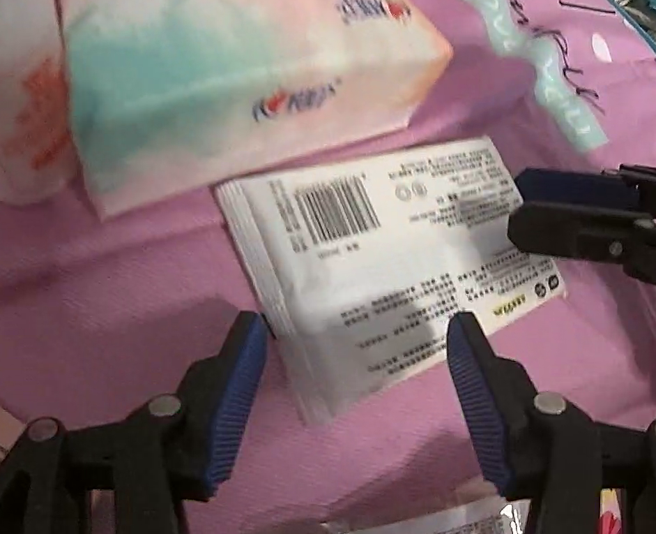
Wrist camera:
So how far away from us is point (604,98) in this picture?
about 9.8 in
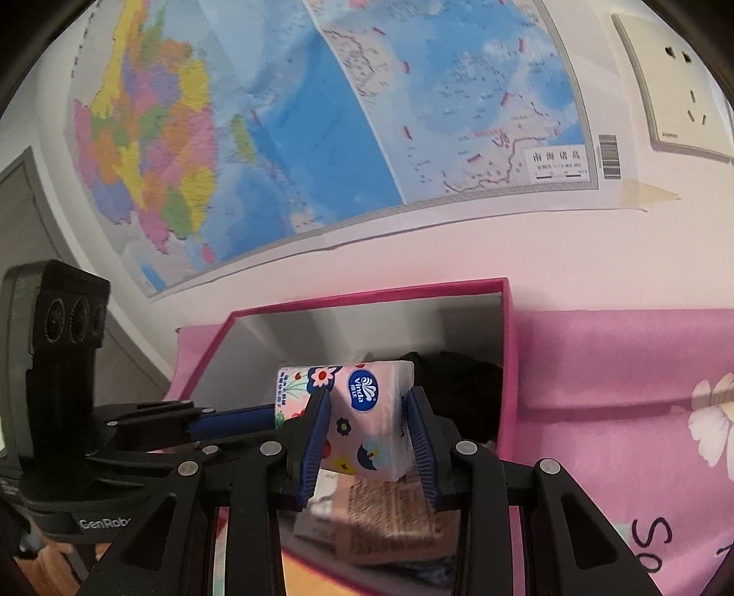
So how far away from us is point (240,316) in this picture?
about 11.5 in
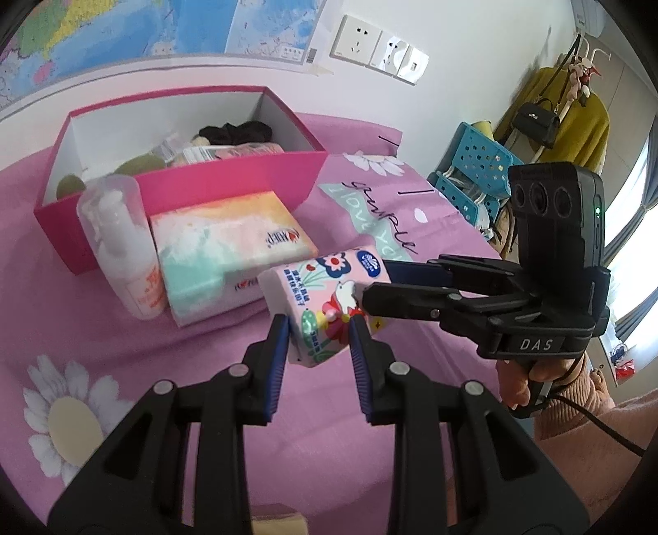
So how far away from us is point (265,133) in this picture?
about 12.2 in
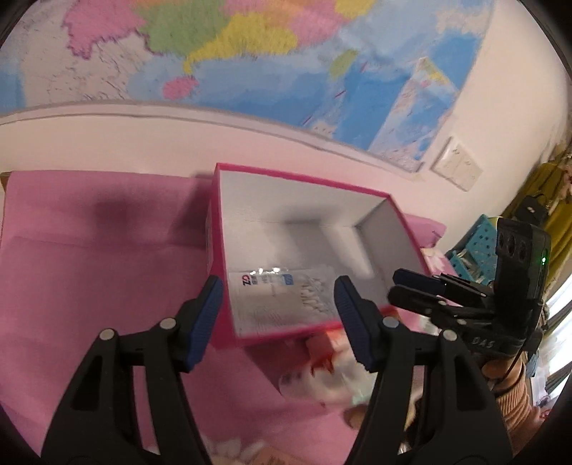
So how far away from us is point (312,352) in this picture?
about 8.3 in
